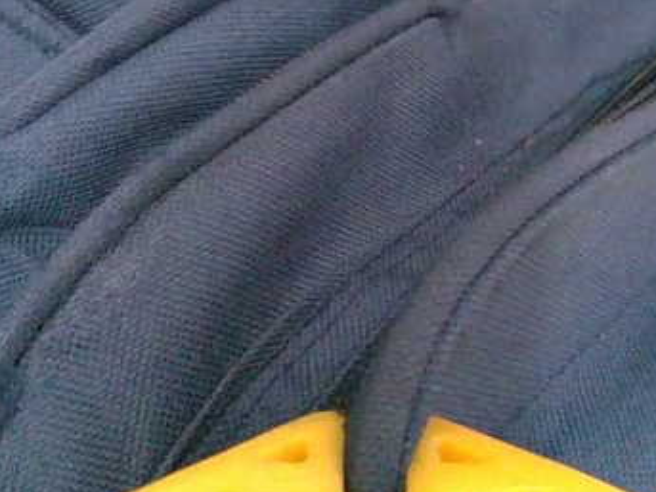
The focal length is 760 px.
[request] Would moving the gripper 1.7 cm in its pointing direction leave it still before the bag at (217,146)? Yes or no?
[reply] yes
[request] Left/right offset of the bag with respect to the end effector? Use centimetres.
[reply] left 2.2
